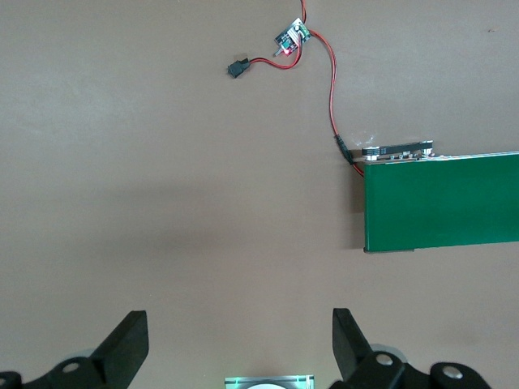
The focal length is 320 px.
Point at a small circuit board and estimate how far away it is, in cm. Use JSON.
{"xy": [296, 32], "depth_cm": 51.0}
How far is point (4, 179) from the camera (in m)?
0.590
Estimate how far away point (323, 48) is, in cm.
52.3
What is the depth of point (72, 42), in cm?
53.1
